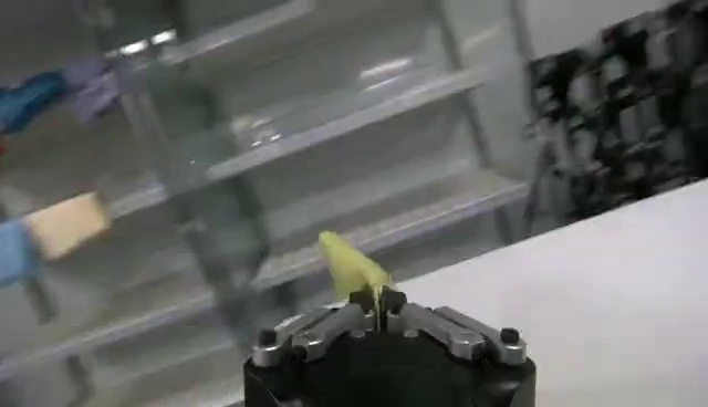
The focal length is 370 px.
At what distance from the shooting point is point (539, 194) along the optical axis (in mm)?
1470

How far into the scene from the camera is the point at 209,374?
1.406 m

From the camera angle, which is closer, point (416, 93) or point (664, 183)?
point (416, 93)

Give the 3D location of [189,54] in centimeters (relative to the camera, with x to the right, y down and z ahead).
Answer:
(-46.3, -42.9, 101.5)

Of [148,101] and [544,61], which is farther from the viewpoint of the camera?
[544,61]

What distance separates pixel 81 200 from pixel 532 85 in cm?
130.8

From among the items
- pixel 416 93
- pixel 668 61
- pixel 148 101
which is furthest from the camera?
pixel 668 61

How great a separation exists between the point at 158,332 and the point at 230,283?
70.5cm

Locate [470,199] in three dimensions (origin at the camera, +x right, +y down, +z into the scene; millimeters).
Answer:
(362, -27, 1144)

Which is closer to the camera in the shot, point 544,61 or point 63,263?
point 544,61

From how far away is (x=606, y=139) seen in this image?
3.572 feet

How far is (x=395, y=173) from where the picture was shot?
56.88 inches

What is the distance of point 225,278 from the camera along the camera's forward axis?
1.012 m

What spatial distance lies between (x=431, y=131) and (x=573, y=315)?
1059mm

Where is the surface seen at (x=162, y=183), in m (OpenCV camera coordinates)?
(-0.524, -0.068, 0.987)

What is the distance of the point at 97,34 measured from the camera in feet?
2.790

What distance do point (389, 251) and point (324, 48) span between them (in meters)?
0.825

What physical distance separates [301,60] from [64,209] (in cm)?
90.7

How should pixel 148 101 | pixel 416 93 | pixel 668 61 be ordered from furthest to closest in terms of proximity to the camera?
pixel 668 61 > pixel 416 93 > pixel 148 101

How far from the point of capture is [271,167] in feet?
4.640

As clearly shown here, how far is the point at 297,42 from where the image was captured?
1276 millimetres

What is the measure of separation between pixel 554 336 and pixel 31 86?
1298mm

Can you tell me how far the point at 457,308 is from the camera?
0.544 metres
